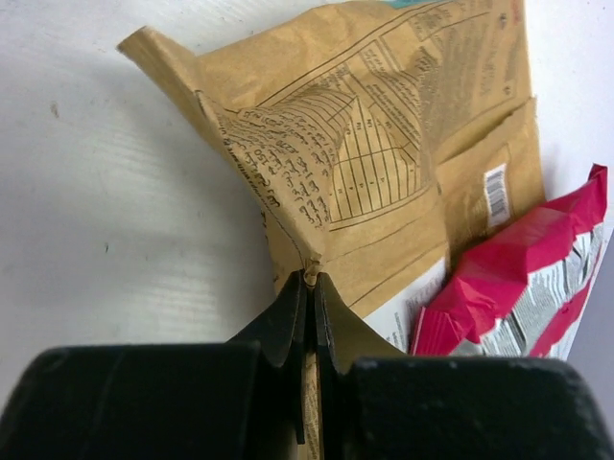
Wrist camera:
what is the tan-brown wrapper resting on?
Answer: it's lying on a whitish surface.
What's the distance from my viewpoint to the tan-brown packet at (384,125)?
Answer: 183 mm
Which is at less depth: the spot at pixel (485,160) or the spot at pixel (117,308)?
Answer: the spot at pixel (117,308)
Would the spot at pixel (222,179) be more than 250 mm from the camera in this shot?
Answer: nope
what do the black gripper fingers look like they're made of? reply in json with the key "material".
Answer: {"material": "plastic or rubber"}
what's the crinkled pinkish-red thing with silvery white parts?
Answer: it looks like a shiny packet or wrapper.
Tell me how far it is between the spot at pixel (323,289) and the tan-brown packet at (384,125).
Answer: 101 mm
